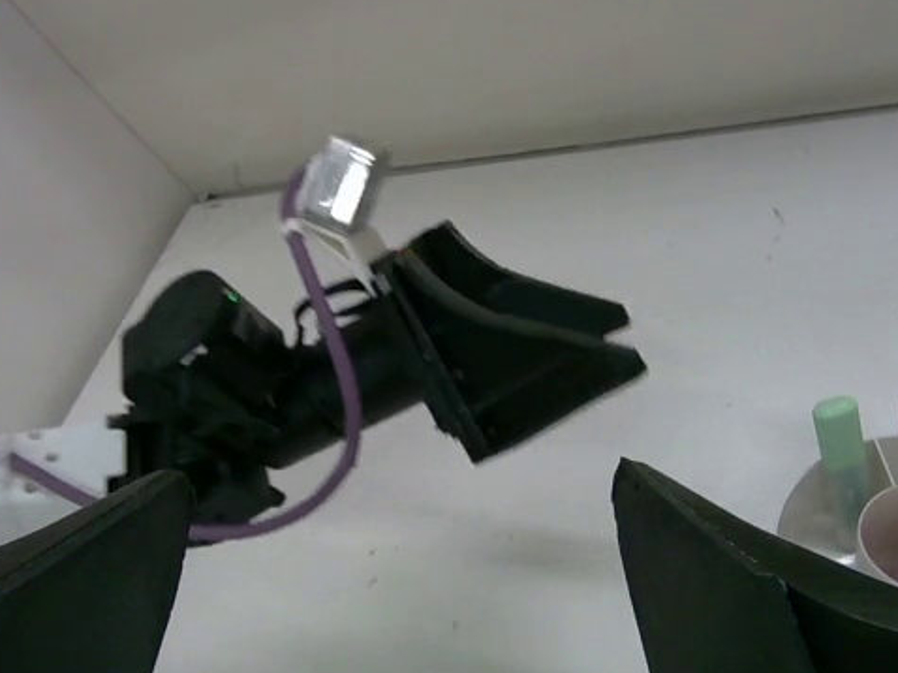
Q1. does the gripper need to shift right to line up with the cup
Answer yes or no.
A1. yes

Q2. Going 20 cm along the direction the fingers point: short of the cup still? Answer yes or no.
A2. no

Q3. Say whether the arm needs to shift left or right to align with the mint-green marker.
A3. right

